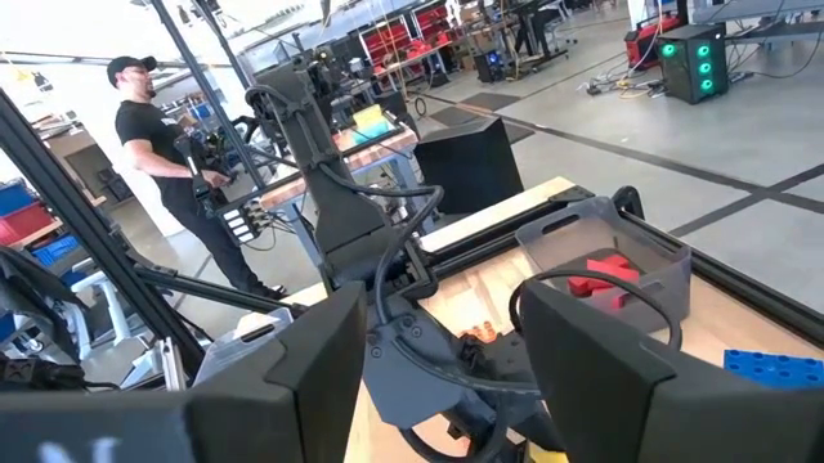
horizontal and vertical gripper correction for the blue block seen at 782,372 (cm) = 30.0 right / 17.9 down
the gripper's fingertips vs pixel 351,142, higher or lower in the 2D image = lower
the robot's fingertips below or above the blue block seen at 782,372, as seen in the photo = above
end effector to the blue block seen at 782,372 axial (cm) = 18.6
